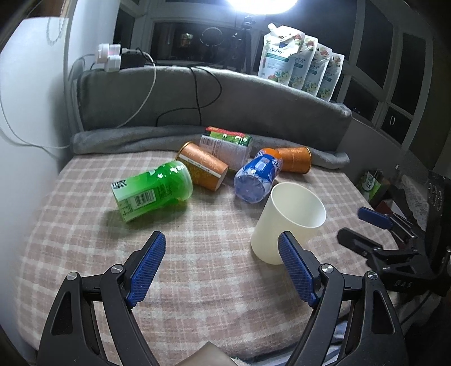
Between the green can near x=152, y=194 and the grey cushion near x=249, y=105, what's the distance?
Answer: 321 mm
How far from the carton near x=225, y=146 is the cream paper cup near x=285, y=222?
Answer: 204 mm
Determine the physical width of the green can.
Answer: 57 mm
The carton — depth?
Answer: 328 mm
